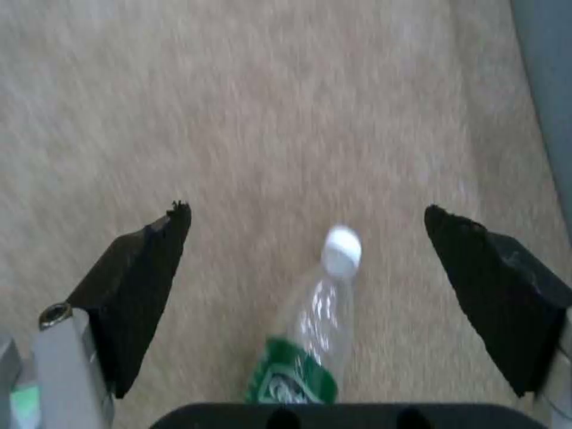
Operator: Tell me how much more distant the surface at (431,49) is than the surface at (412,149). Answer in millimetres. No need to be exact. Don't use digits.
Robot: seventy-two millimetres
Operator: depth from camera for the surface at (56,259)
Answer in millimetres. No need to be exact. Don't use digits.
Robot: two hundred eighteen millimetres
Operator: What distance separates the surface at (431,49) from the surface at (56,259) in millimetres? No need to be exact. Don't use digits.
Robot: four hundred eighty-one millimetres
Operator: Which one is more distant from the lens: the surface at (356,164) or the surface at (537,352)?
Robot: the surface at (356,164)
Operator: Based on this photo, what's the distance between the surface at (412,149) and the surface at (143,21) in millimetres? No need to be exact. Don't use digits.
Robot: three hundred twenty-two millimetres
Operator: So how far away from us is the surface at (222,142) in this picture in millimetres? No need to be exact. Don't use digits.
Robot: two hundred eighty-six millimetres
